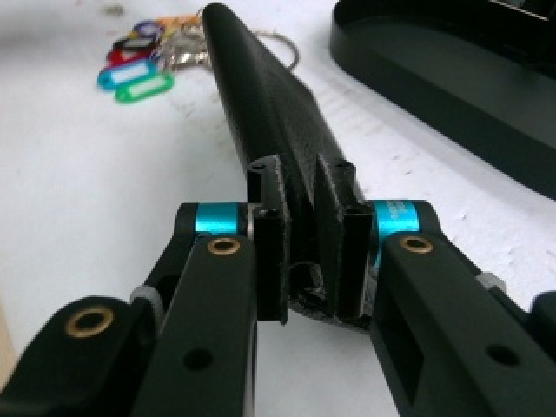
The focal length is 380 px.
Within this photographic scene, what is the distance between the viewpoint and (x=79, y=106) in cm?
27.7

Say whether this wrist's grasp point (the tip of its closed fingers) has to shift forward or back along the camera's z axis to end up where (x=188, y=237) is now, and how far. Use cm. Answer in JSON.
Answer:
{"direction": "back", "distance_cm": 2.4}

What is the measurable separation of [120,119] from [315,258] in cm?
21.9

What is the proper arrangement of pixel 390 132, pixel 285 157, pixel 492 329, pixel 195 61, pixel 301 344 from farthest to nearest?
pixel 195 61 → pixel 390 132 → pixel 301 344 → pixel 285 157 → pixel 492 329

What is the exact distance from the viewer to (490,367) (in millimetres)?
49

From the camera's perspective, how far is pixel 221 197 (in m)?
0.221

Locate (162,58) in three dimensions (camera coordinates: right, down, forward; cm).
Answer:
(-9.8, -12.8, 31.6)

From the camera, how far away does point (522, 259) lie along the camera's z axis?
0.644 ft

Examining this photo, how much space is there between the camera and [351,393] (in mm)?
151

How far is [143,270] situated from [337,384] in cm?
10.5

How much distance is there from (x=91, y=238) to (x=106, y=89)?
149 mm

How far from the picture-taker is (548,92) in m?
0.301

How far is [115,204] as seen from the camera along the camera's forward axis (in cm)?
21.4

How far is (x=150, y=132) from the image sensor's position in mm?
258

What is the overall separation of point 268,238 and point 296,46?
0.991ft

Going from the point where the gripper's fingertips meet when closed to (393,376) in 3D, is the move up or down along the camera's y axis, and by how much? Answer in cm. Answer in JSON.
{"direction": "down", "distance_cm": 2.7}

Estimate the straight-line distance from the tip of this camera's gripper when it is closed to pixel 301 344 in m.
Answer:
0.074

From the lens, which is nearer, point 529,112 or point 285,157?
point 285,157

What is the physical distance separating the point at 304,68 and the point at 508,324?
295 mm

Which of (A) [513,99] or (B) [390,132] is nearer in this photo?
(B) [390,132]

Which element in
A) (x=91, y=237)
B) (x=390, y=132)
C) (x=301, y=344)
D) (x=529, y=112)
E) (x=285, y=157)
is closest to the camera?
(x=285, y=157)

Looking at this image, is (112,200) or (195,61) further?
(195,61)

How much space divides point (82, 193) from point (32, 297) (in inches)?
2.67

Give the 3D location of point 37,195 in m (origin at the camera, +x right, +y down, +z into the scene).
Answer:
(-0.142, -0.008, 0.218)

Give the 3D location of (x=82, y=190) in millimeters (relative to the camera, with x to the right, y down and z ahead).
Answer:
(-117, -11, 221)

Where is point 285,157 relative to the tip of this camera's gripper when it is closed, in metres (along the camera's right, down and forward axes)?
(-0.003, -0.025, 0.023)

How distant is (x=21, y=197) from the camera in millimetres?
217
